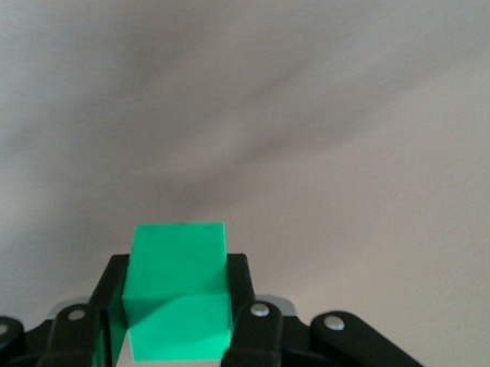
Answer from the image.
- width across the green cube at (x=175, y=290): 3.4 centimetres
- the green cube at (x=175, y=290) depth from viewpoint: 13.9 centimetres
